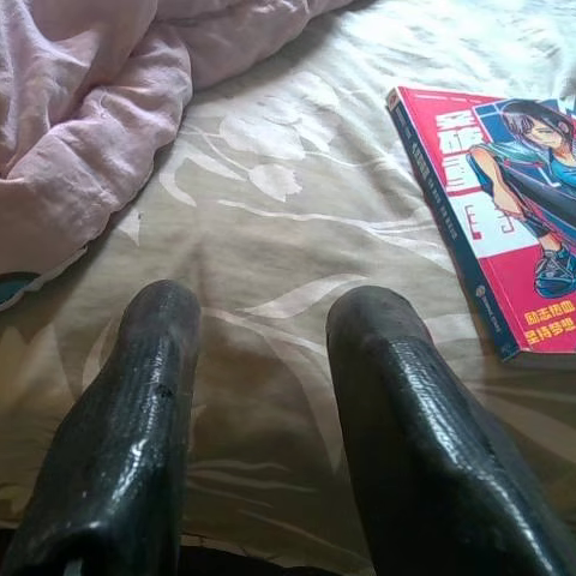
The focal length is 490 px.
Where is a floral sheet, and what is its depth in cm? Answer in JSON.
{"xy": [261, 216], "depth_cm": 24.3}
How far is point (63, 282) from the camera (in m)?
0.215
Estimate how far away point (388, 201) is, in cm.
26.5
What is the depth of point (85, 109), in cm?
22.3
